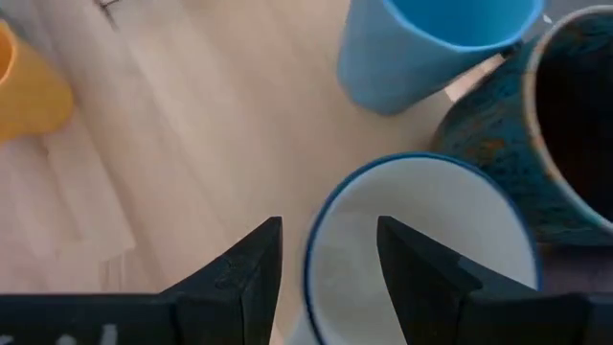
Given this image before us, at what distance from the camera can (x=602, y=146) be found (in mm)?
166

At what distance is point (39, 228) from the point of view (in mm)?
319

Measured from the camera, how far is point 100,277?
31.8 centimetres

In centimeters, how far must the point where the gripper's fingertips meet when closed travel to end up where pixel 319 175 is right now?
10.9

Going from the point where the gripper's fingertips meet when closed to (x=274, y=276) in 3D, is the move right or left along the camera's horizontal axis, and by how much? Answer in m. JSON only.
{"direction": "left", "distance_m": 0.019}

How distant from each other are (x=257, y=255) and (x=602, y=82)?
7.66 inches

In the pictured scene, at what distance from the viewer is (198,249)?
0.335 m

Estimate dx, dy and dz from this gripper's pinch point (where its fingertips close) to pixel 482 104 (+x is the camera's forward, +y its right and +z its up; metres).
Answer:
(0.031, 0.070, 0.050)

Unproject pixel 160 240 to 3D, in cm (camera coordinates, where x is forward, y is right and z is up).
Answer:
(33.2, -15.5, -7.0)

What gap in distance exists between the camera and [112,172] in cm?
33.9

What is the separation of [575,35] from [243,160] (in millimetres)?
187

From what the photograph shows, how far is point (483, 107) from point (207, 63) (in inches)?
7.05

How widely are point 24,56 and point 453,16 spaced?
343 mm

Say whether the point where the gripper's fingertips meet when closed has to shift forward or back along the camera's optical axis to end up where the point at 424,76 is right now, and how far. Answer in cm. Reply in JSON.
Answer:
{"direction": "forward", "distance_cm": 5.3}

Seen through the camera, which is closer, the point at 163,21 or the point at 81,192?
the point at 163,21

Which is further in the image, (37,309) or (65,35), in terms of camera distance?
(65,35)

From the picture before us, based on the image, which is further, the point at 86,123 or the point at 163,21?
the point at 86,123

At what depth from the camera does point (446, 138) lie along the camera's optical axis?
0.549ft

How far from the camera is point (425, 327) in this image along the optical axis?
74 mm

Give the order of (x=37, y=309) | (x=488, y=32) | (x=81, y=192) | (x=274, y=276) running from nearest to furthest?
(x=37, y=309) → (x=274, y=276) → (x=488, y=32) → (x=81, y=192)

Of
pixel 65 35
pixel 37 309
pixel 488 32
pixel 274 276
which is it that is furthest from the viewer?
pixel 65 35

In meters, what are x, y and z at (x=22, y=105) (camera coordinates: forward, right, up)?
(0.280, -0.256, 0.062)

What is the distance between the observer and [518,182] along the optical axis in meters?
0.124

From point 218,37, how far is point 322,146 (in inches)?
4.35

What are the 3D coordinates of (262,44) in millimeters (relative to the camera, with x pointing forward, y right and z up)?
(231, -31, 97)

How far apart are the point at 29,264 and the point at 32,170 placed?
0.323 ft

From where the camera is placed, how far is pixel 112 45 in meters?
0.367
